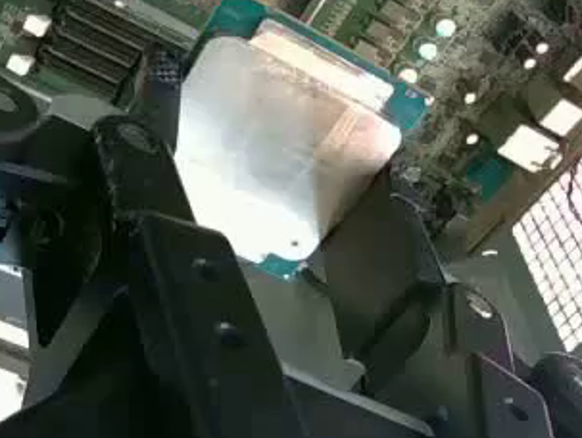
Between point [490, 350] and point [425, 254], the one that comes first in depth is point [490, 350].
The 3D distance between point [433, 166] and point [58, 87] comes to 0.180 m.
The distance from the camera to point [148, 410] is 0.073 m.
Ranking point [442, 287] and point [58, 87] by depth, the farther comes out as point [58, 87].
The depth of point [433, 166] is 0.374 m.
The distance of point [148, 410] from point [490, 350] is about 0.057 m.
From point [442, 287] to point [425, 254] it is 0.010 m.
